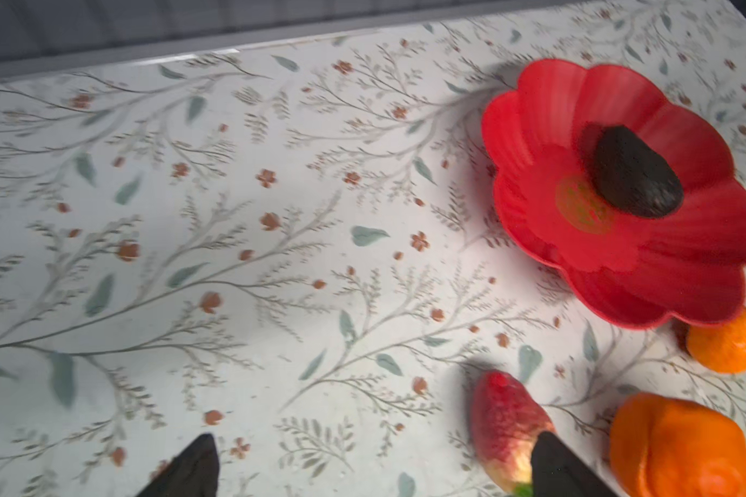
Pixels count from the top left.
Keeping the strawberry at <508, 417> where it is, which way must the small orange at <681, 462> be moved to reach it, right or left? left
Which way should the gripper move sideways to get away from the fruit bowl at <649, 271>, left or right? left
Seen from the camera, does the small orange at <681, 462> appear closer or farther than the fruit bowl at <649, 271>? closer
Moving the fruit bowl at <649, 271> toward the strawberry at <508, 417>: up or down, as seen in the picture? down
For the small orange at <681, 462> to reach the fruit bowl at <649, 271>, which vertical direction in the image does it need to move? up
